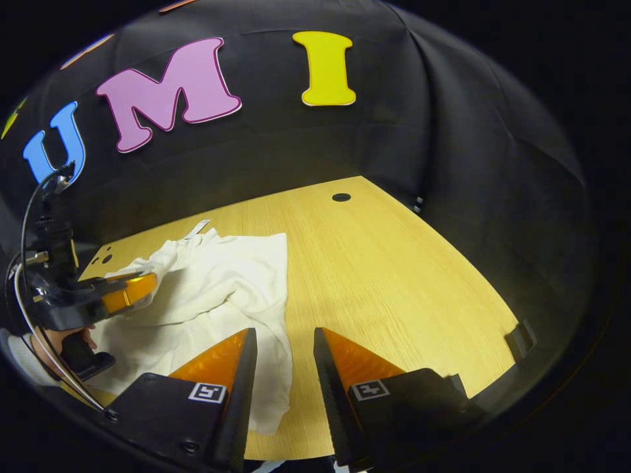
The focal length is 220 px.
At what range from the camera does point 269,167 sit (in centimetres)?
61.9

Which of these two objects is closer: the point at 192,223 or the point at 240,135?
the point at 240,135

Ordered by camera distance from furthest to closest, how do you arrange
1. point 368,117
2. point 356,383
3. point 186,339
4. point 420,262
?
point 368,117, point 420,262, point 186,339, point 356,383

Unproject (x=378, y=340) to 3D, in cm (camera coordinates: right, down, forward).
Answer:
(9.6, 16.4, 25.7)

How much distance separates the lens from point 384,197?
2.040 ft

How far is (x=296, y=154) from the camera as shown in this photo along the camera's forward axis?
0.613 m

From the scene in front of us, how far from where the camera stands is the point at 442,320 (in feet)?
0.867

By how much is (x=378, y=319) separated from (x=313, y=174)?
575mm

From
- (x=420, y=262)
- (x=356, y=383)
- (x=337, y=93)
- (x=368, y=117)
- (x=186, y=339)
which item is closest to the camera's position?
(x=356, y=383)

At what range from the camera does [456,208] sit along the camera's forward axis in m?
0.598

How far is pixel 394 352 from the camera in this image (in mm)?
237

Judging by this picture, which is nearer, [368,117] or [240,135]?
[240,135]

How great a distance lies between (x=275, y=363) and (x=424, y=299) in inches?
10.04

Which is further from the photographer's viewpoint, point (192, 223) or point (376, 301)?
point (192, 223)

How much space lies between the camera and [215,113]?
0.406 metres

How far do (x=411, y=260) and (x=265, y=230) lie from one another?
363mm

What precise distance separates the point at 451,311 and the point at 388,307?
115mm

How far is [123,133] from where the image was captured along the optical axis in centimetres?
31.1

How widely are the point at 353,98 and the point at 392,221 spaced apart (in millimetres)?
428

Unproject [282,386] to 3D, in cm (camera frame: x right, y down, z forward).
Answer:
(-3.2, 21.9, 20.5)

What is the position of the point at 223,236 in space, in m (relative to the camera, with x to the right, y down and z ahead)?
(-0.249, 0.000, 0.539)

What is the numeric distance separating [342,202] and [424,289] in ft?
1.246

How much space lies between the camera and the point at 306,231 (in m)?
0.511
